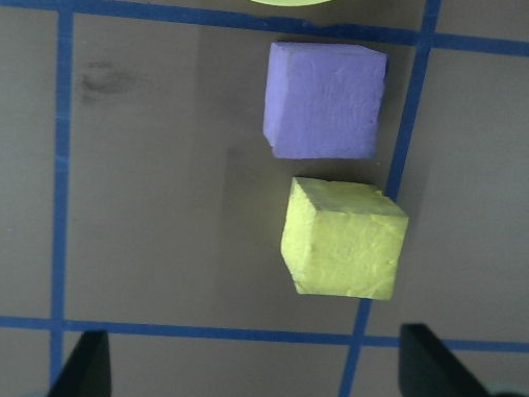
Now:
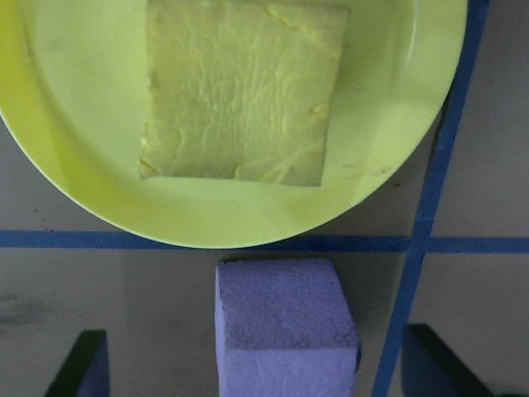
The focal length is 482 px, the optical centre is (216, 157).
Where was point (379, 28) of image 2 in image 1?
out of view
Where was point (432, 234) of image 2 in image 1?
[436, 30]
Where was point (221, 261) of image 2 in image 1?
[275, 40]
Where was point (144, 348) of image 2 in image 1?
[205, 125]
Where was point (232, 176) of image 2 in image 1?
out of view
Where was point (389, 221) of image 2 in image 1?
[404, 15]
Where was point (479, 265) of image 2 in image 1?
[472, 62]
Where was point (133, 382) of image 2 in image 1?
[193, 161]
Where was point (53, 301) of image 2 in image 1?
[139, 72]
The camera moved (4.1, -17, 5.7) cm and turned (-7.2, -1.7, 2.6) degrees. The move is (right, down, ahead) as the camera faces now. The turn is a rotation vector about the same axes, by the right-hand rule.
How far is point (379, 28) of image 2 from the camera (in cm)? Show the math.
In image 1: out of view, so can't triangulate
Depth ≈ 19.7 cm
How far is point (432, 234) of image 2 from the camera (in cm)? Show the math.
In image 1: (436, 30)
Lens distortion: small
With the camera's turn undone = (436, 30) rotated by (7.2, 1.7, -2.6) degrees = (456, -51)
Disparity in y = -51 - 234 = -285 px
Pixels from centre = -51 - 157 = -208 px
Depth = (focal length × move down - pixels from centre × move ahead) / disparity = (482 × (-17) - (-208) × 5.7) / (-285) = (-8194 - (-1185.6)) / (-285) = -7008.4 / (-285) = 24.6 cm
